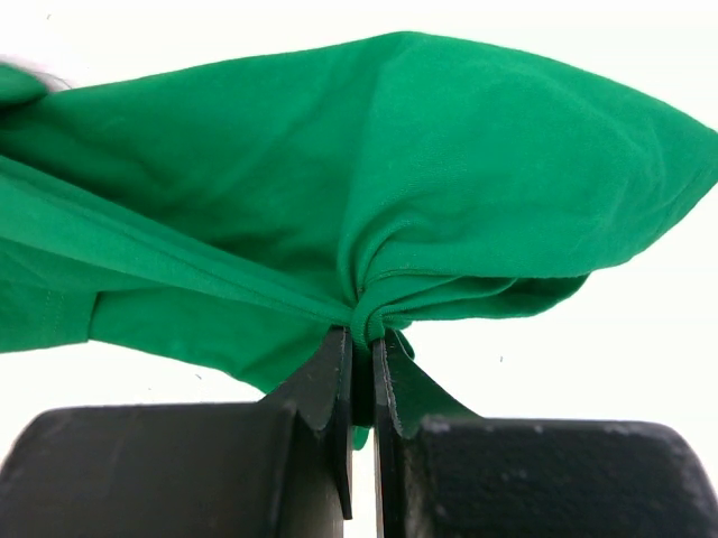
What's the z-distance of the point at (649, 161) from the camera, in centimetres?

It's about 15.9 cm away.

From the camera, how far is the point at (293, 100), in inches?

Estimated at 7.1 in.

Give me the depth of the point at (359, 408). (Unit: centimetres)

Its depth is about 10.8 cm.

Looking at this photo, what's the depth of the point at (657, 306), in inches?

It's about 9.8 in away.

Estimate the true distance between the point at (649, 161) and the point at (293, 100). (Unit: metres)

My estimate is 0.138 m.

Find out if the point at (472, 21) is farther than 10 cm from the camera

yes

